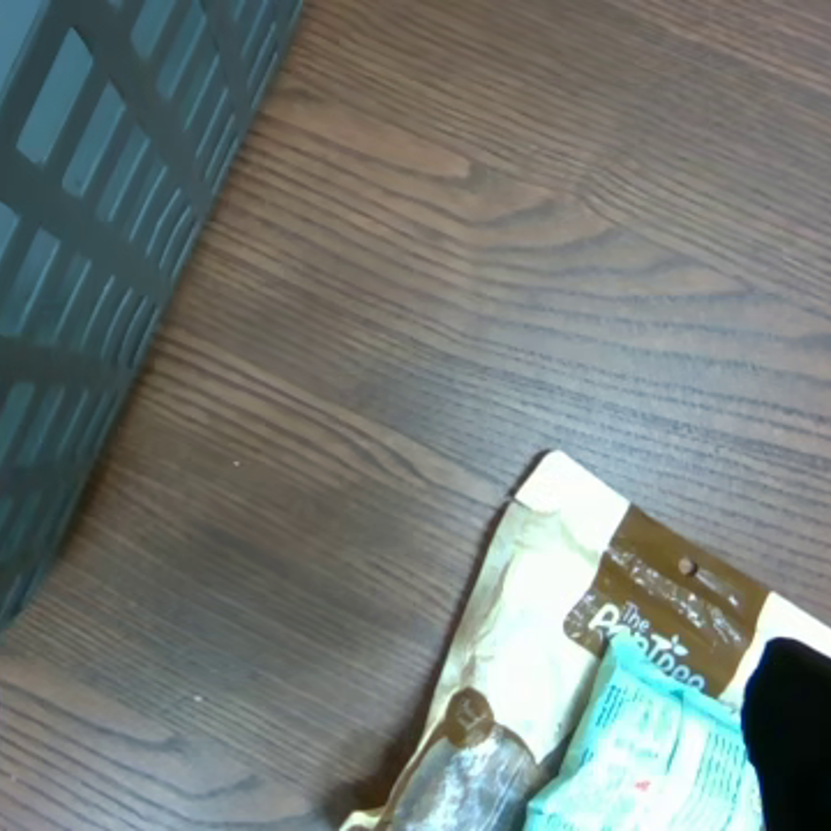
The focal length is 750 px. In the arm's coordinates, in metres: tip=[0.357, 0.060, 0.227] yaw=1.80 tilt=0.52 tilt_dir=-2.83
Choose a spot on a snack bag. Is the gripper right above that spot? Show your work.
Snack bag: pixel (594, 578)
Spot straight below the gripper: (365, 526)
Offset right in the picture ~ 0.095 m
Offset up in the picture ~ -0.019 m
Picture right, in the arm's axes = (cos(yaw), sin(yaw)) = (cos(1.80), sin(1.80)) = (-0.227, 0.974)
Picture up, in the arm's axes = (-sin(yaw), cos(yaw)) = (-0.974, -0.227)
Move = offset right * picture right + offset up * picture up = 0.095 * (-0.227, 0.974) + (-0.019) * (-0.974, -0.227) = (-0.003, 0.097) m
Target = tip + move = (0.357, 0.060) + (-0.003, 0.097) = (0.354, 0.157) m
Distance to move = sqrt((-0.003)**2 + 0.097**2) = 0.097 m
Lined up (within 0.02 m)? 0.097 >= 0.02, so no
